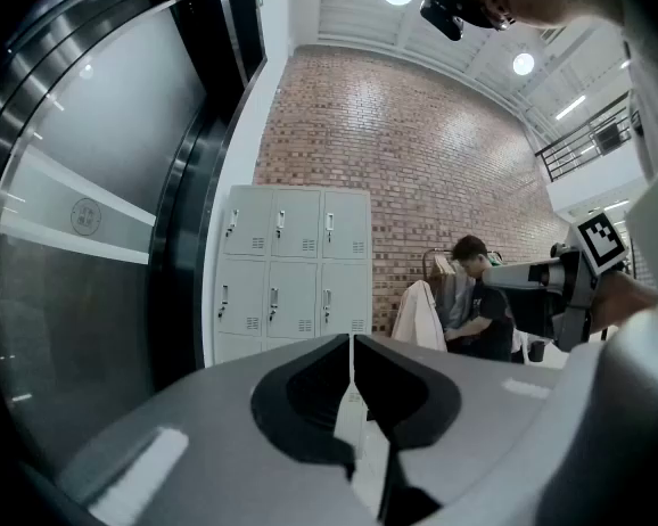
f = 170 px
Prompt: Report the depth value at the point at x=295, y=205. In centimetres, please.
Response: 95.8 cm

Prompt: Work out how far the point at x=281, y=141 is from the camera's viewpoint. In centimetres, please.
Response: 146.9 cm

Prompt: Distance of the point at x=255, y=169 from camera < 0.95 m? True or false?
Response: false

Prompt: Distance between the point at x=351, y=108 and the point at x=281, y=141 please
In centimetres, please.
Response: 97.9 cm

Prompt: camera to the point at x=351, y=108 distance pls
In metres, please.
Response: 1.607 m

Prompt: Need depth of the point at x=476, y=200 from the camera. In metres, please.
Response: 1.559 m

